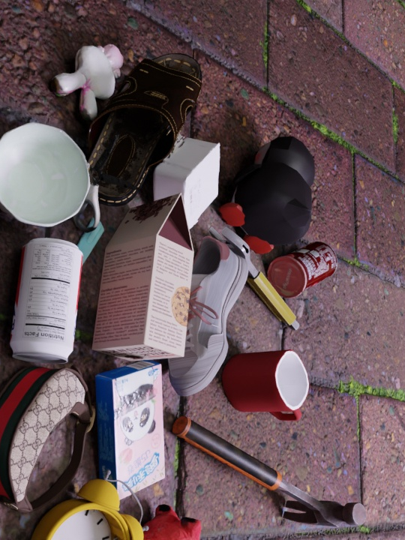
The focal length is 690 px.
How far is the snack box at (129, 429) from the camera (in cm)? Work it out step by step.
Opposite edges: (123, 366), (128, 495)
Physical size ≈ 16.0 cm
Size in pixels = √((128 - 123)² + (495 - 366)²) = 129 px
Depth = focal length · physical size / size in pixels = 690 · 16.0 / 129 = 85.6 cm
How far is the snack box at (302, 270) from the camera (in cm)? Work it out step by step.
Opposite edges: (272, 285), (332, 249)
Physical size ≈ 12.0 cm
Size in pixels = √((332 - 272)² + (285 - 249)²) = 70 px
Depth = focal length · physical size / size in pixels = 690 · 12.0 / 70 = 118.3 cm
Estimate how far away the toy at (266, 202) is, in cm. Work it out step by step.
Opposite edges: (266, 143), (266, 253)
Physical size ≈ 17.6 cm
Size in pixels = 253 - 143 = 110 px
Depth = focal length · physical size / size in pixels = 690 · 17.6 / 110 = 110.4 cm
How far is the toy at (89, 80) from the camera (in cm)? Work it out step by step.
Opposite edges: (123, 56), (79, 108)
Physical size ≈ 9.0 cm
Size in pixels = √((123 - 79)² + (108 - 56)²) = 68 px
Depth = focal length · physical size / size in pixels = 690 · 9.0 / 68 = 91.3 cm
